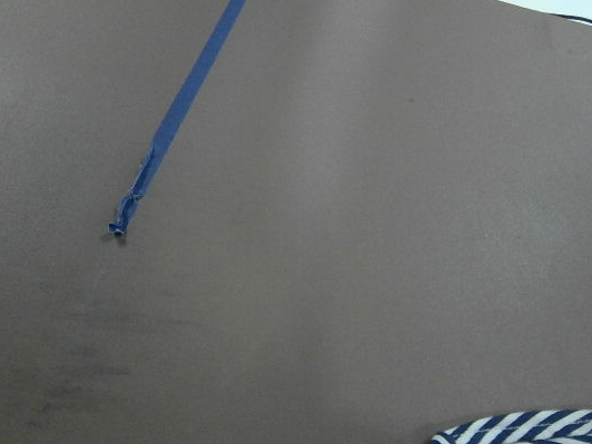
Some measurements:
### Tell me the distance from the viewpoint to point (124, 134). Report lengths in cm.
27.1 cm

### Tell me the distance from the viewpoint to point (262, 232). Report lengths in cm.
25.0 cm

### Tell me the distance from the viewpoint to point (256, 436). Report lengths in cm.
20.3 cm

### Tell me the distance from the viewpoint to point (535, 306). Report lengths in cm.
24.6 cm

